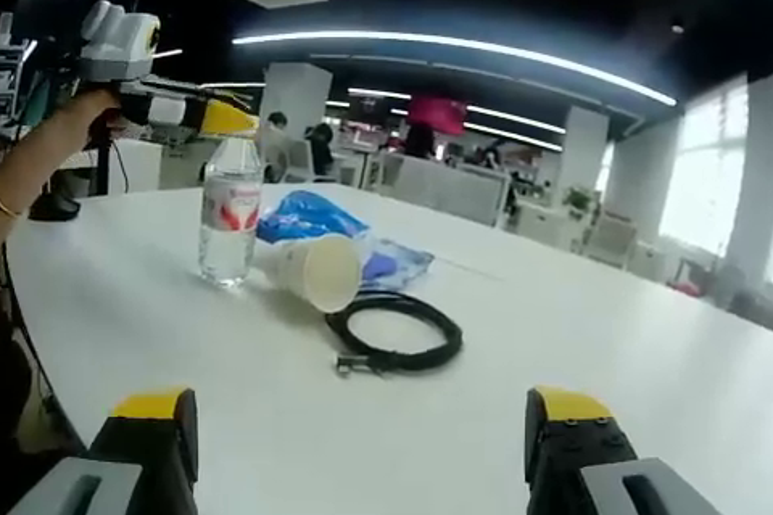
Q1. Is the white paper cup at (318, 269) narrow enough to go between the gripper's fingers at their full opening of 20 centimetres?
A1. Yes.

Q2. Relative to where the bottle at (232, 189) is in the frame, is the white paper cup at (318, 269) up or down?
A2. Down.

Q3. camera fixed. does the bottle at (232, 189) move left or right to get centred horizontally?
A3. Right.

